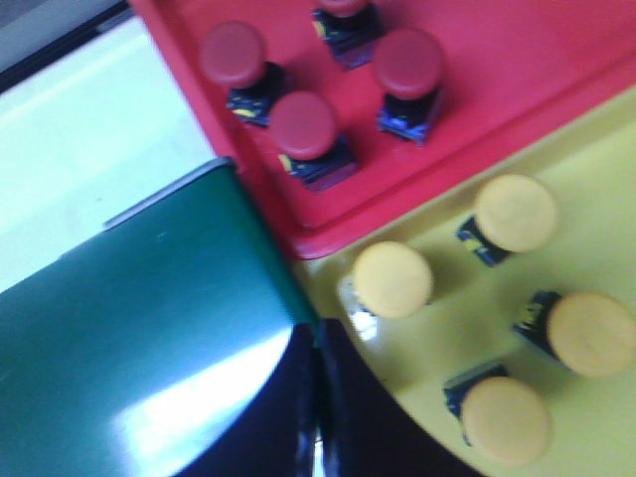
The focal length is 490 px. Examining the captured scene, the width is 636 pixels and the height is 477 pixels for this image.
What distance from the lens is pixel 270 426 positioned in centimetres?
7.2

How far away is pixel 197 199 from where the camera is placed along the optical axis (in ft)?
0.881

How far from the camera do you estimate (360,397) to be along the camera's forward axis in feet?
0.263

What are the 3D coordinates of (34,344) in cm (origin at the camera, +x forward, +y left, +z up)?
(26.7, 15.2, -6.4)

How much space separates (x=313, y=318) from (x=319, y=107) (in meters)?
0.110

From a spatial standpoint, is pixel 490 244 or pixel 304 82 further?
pixel 304 82

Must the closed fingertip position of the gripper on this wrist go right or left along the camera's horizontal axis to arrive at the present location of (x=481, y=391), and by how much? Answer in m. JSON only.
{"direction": "right", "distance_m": 0.073}

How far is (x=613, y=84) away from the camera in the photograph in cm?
28.5

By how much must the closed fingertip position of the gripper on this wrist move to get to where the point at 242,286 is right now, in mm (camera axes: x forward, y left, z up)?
(140, 41, 1)

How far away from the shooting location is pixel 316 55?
34.7 cm

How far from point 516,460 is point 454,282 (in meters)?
0.113

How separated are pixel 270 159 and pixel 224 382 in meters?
0.155

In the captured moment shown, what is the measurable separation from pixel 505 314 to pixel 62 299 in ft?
0.839

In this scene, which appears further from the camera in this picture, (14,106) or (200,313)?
(14,106)

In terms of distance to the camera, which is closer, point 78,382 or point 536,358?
point 78,382

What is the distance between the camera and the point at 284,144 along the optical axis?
0.258 metres

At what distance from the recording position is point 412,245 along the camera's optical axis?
12.34 inches

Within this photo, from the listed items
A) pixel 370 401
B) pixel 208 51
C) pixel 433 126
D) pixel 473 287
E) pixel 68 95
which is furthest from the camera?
pixel 68 95

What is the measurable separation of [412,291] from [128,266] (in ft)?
0.499

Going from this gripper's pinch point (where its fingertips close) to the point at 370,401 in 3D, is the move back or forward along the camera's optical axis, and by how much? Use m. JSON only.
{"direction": "back", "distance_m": 0.038}

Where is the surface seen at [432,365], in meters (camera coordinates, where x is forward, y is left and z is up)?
(0.300, -0.072, -0.084)

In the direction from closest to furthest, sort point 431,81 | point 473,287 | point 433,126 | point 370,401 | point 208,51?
point 370,401, point 431,81, point 208,51, point 473,287, point 433,126

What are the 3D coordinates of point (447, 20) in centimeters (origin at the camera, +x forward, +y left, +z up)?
(33.5, -9.0, 14.0)

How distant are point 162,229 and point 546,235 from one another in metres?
0.196

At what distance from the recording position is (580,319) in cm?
22.5

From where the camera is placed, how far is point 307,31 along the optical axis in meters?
0.352

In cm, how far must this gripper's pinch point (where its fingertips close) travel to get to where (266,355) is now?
13.9
